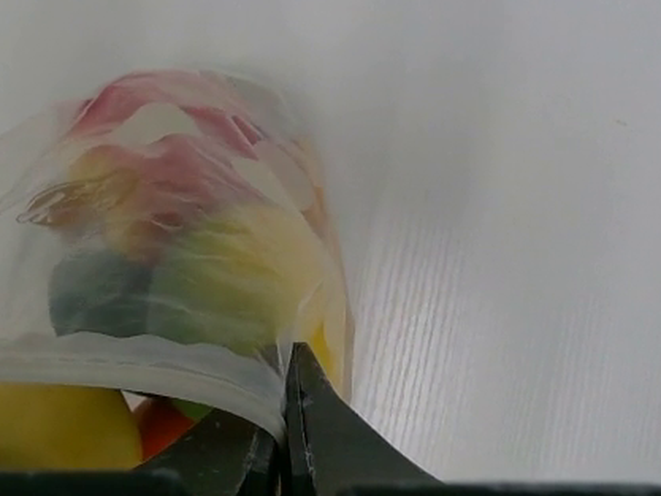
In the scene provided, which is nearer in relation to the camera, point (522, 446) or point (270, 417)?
point (270, 417)

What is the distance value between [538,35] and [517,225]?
10.6 cm

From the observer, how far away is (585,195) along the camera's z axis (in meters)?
0.36

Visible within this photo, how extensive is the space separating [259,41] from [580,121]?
185 millimetres

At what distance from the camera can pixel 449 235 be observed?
1.150 feet

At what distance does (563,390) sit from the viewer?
0.36 meters

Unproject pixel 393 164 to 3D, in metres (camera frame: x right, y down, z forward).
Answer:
(0.035, -0.046, 0.347)

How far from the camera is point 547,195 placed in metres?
0.36

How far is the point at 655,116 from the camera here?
36.2 cm

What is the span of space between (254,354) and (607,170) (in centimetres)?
29.3

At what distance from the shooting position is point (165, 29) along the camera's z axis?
33.4cm

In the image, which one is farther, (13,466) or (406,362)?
(406,362)

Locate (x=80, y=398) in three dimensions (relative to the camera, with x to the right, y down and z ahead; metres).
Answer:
(-0.084, 0.050, 0.202)

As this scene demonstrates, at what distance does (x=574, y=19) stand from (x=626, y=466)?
10.15 inches

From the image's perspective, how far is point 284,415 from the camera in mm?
99

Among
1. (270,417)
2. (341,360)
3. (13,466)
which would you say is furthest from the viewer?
(341,360)

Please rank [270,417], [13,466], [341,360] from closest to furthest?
[270,417] → [13,466] → [341,360]

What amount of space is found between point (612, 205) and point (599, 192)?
10 mm

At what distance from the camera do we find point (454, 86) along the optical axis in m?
0.35

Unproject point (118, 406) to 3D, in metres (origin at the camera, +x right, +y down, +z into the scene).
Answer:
(-0.075, 0.056, 0.214)

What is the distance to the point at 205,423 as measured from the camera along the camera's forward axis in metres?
0.09

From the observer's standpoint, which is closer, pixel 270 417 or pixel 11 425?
pixel 270 417

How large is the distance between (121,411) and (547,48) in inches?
11.56
